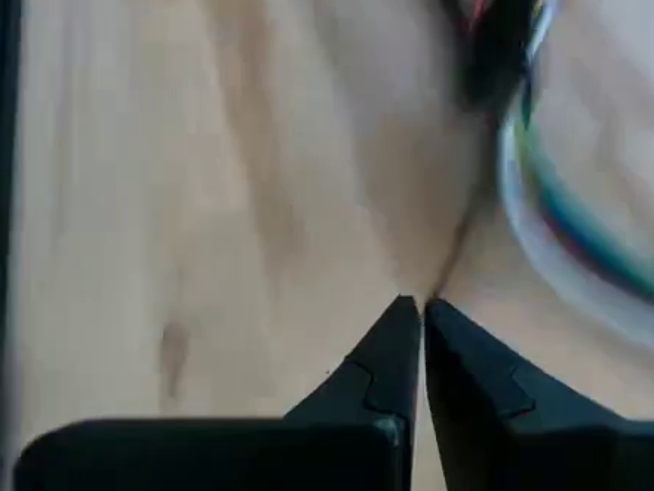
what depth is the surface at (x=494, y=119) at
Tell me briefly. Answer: Approximately 8 in.
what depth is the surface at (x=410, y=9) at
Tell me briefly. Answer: Approximately 9 in.
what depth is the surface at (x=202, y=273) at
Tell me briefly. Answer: Approximately 7 in.
